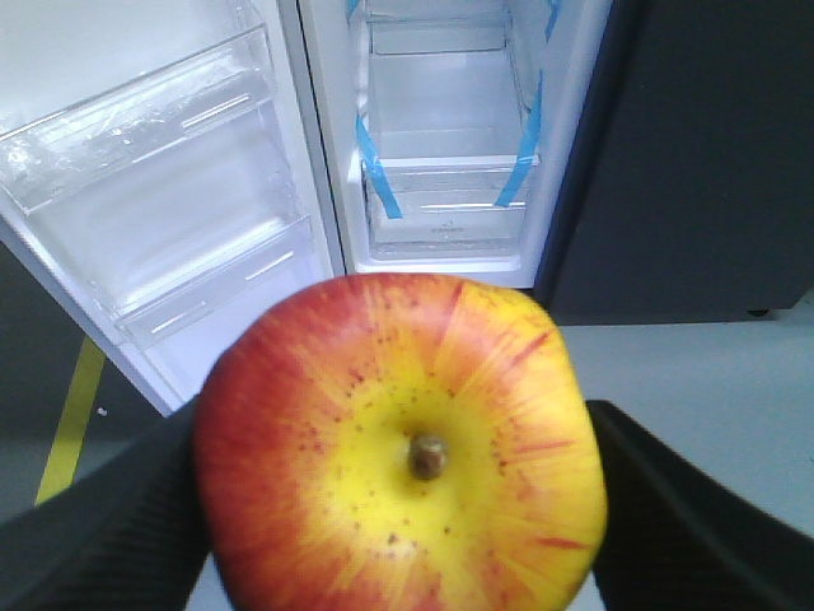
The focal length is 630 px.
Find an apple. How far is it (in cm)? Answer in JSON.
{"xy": [397, 455], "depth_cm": 9.6}
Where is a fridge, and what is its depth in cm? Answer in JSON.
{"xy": [210, 158], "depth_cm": 73.4}
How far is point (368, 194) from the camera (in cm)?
107.3
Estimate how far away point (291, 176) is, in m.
0.812
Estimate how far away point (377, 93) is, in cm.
126.4
